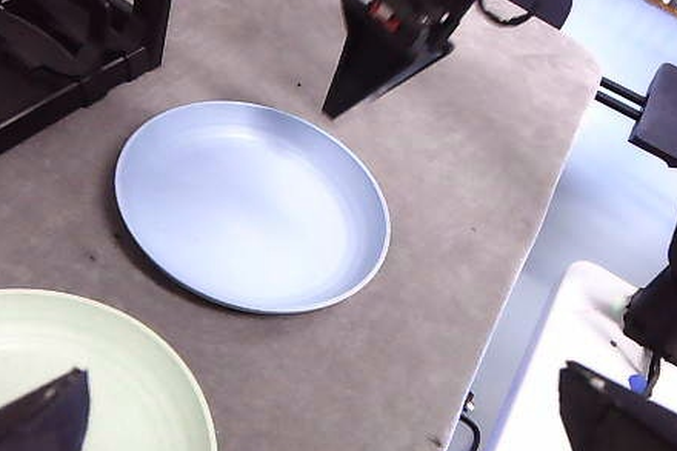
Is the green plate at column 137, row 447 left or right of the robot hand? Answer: left
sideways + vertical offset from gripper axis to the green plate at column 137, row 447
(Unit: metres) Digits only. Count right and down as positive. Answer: (-0.102, 0.162)
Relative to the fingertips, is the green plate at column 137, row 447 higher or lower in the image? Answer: lower
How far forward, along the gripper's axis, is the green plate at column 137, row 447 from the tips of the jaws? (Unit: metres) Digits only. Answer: 0.202
